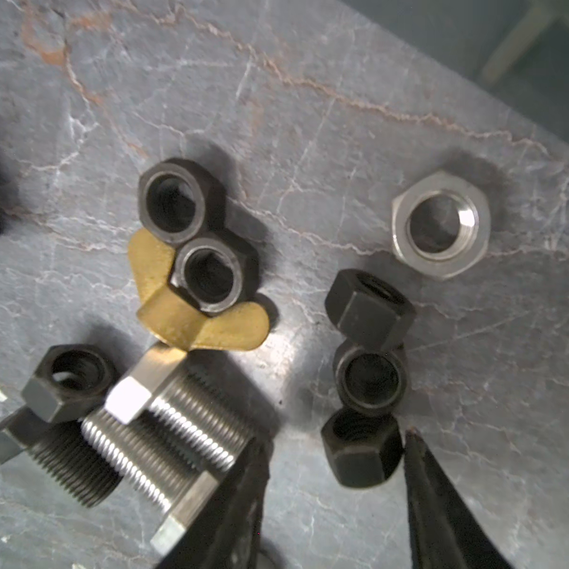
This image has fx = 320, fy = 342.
Q: Measure how far the silver nut seen at <439, 224> is from the gripper's fingertips. I need it in meters. Reply in plain English.
A: Straight-line range from the fingertips to the silver nut seen at <439, 224>: 0.070 m.
Q: State the distance between the gripper fingertips and the black hex nut seen at <361, 450>. I need it in meters. Answer in a sentence.
A: The distance separating the black hex nut seen at <361, 450> from the fingertips is 0.010 m.
Q: How far do I need to slide sideways to line up with the brass wing nut seen at <200, 316>, in meters? Answer in a sentence.
A: The TCP must translate sideways to align with the brass wing nut seen at <200, 316>, by 0.042 m to the left.
Q: What's the depth to the brass wing nut seen at <200, 316>, in meters? Answer in a sentence.
A: The brass wing nut seen at <200, 316> lies at roughly 0.094 m from the camera.
